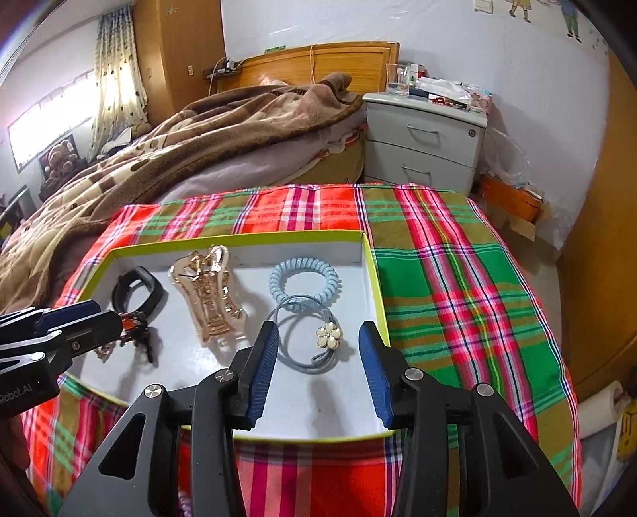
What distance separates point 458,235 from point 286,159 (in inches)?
18.64

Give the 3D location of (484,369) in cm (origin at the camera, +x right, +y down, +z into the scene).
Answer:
(11.7, 7.2, 13.1)

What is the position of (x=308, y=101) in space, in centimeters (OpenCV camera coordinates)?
(-2.6, -54.0, 66.5)

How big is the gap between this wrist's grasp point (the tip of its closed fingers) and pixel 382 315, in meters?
0.039

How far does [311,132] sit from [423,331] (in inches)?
22.53

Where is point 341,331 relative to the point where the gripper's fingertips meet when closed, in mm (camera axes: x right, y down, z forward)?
(15, 4, 20)

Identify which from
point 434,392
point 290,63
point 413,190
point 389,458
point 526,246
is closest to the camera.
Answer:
point 434,392

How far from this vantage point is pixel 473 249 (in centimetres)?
21.4

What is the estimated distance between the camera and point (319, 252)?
204 millimetres

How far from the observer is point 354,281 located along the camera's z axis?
0.195 meters

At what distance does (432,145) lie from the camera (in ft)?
2.050

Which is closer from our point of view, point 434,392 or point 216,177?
point 434,392

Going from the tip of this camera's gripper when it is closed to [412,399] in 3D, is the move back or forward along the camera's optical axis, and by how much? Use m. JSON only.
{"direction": "back", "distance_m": 0.061}

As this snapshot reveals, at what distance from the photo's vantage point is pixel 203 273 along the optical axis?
0.154 metres

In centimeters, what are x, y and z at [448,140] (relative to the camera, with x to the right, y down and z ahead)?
(39.4, -37.7, 58.4)

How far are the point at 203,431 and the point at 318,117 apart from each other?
0.762 metres

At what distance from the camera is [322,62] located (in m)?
0.951

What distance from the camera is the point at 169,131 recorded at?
93.1 centimetres

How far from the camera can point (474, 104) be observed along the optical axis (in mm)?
595

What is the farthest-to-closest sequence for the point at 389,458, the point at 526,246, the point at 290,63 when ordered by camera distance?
1. the point at 290,63
2. the point at 526,246
3. the point at 389,458

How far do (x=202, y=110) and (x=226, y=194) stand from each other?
114.5cm

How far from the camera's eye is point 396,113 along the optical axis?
0.625 meters

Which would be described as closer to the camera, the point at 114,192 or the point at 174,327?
the point at 174,327

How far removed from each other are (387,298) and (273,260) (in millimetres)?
99

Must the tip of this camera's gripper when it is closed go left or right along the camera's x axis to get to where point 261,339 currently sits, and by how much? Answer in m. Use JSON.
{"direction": "left", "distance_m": 0.025}

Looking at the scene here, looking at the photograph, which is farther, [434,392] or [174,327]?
[174,327]

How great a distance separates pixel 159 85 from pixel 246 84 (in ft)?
2.514
